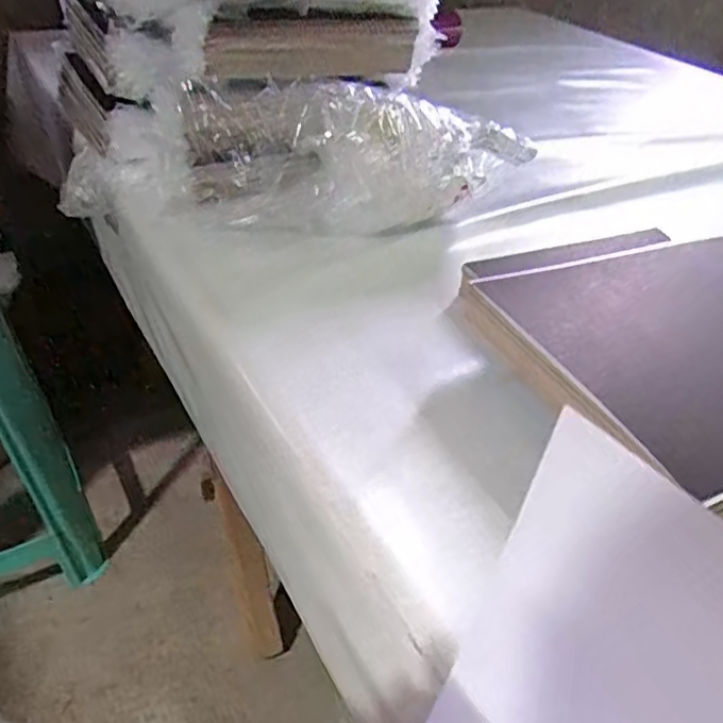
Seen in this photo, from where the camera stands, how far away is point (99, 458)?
1340 mm

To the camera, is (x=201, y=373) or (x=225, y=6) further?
(x=201, y=373)

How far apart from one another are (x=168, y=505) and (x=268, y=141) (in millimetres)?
887

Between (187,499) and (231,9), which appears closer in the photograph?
(231,9)

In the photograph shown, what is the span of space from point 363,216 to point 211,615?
2.623 ft

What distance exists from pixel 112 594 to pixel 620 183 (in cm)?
109.3

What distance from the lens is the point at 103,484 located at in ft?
4.45

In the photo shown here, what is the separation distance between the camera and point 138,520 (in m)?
1.34

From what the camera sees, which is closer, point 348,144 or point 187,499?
point 348,144

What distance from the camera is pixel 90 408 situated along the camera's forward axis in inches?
50.60

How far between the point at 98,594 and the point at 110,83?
93.4cm

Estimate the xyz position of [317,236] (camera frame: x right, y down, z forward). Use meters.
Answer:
(-0.048, -0.137, 0.738)

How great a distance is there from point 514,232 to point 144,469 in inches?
36.93

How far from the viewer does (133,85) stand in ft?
2.38

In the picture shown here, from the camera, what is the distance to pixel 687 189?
2.961 ft

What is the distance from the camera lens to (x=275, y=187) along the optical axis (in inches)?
27.50

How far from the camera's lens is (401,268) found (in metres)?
0.71

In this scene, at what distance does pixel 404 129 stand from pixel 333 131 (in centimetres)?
7.3

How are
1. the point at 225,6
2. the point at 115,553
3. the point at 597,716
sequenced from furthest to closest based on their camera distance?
the point at 115,553
the point at 225,6
the point at 597,716

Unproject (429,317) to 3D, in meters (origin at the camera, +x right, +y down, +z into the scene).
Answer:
(0.065, -0.043, 0.652)

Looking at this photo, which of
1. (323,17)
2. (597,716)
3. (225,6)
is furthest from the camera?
(323,17)

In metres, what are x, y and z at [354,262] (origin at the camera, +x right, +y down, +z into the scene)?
(-0.007, -0.106, 0.717)

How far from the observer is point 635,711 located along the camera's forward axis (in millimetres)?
262
